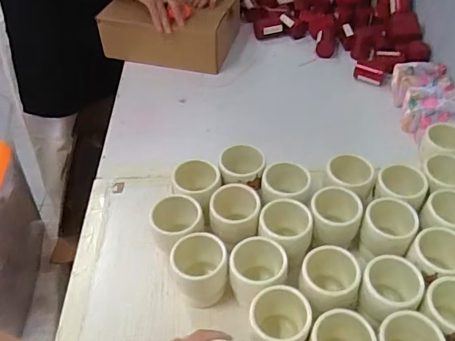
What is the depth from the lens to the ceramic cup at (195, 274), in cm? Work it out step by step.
Edges: (198, 232), (198, 307)
Physical size across the view: about 10.4 cm
Size in pixels = 307 - 232 = 75 px
Focal length: about 450 px
Distance from the camera = focal length * physical size / size in pixels = 450 * 10.4 / 75 = 62.4 cm
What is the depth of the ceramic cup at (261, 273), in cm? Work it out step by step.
Edges: (248, 237), (248, 306)
Physical size across the view: about 9.4 cm
Size in pixels = 306 - 237 = 69 px
Distance from the camera = focal length * physical size / size in pixels = 450 * 9.4 / 69 = 61.3 cm
